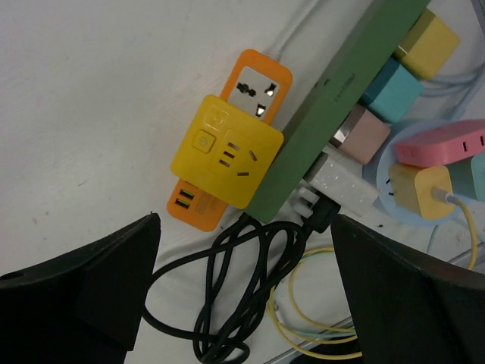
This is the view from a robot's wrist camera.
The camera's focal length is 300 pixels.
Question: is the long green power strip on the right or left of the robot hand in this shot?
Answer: Right

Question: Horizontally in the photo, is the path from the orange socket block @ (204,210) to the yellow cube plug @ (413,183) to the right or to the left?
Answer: Right

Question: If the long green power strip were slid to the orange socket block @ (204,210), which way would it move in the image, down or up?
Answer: Down

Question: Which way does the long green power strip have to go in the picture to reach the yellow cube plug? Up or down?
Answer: Down

